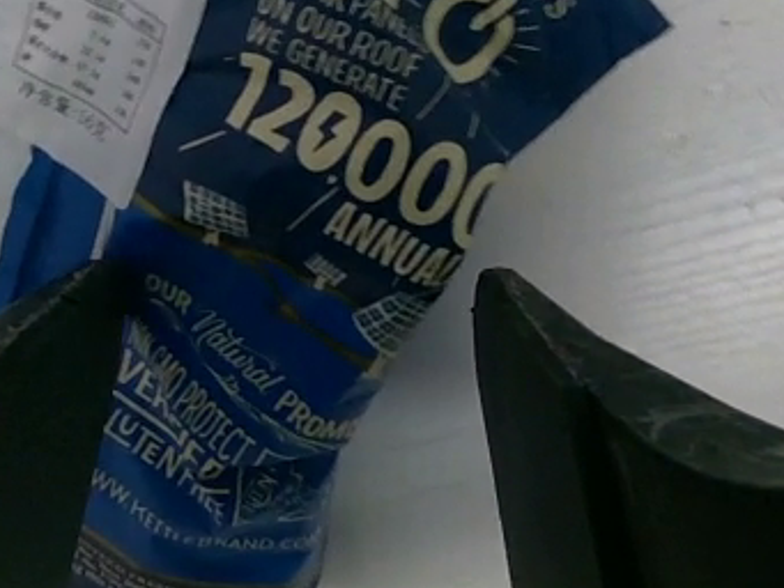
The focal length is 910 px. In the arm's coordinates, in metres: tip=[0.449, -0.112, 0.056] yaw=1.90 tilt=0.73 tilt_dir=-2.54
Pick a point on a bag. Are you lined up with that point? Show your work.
Bag: pixel (187, 14)
Going straight down, the gripper lands at: (292, 287)
Offset right in the picture ≈ -0.009 m
Offset up in the picture ≈ 0.044 m
Picture right, in the arm's axes = (cos(yaw), sin(yaw)) = (cos(1.90), sin(1.90)) = (-0.323, 0.946)
Picture up, in the arm's axes = (-sin(yaw), cos(yaw)) = (-0.946, -0.323)
Move = offset right × picture right + offset up × picture up = -0.009 × (-0.323, 0.946) + 0.044 × (-0.946, -0.323) = (-0.039, -0.023) m
New position = tip + move = (0.449, -0.112) + (-0.039, -0.023) = (0.410, -0.135) m
Length of the move = √((-0.039)² + (-0.023)²) = 0.045 m
Lined up (within 0.02 m)? 0.045 ≥ 0.02, so no
